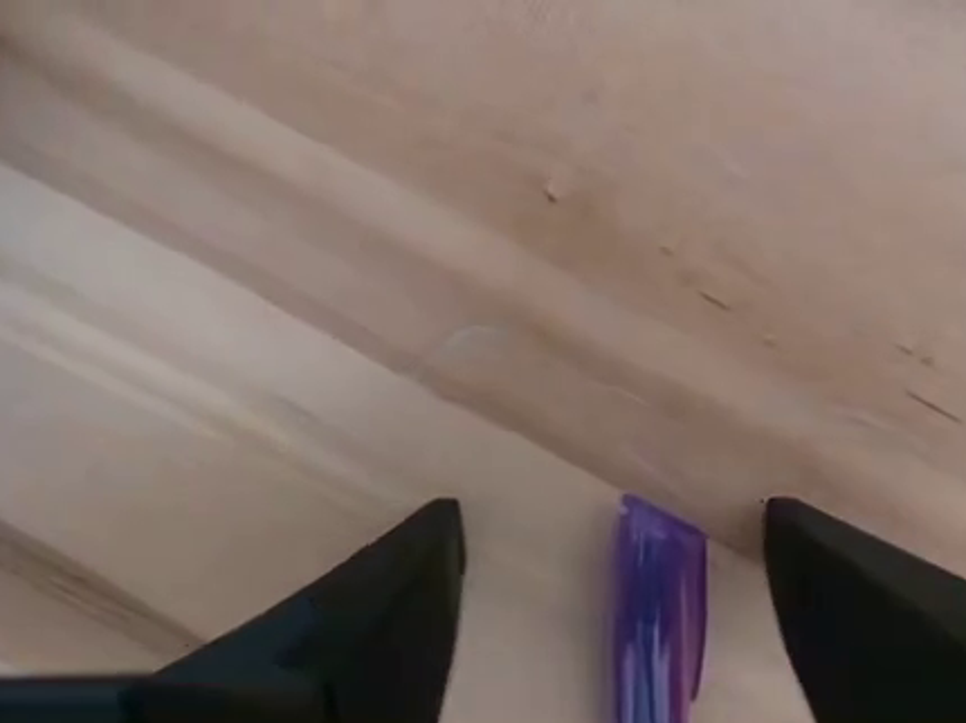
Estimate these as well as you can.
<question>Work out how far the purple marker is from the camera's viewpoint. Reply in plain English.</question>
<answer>Its depth is about 0.112 m.</answer>
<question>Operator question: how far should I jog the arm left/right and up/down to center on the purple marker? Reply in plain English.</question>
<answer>Shift it 0.006 m right and 0.018 m down.</answer>
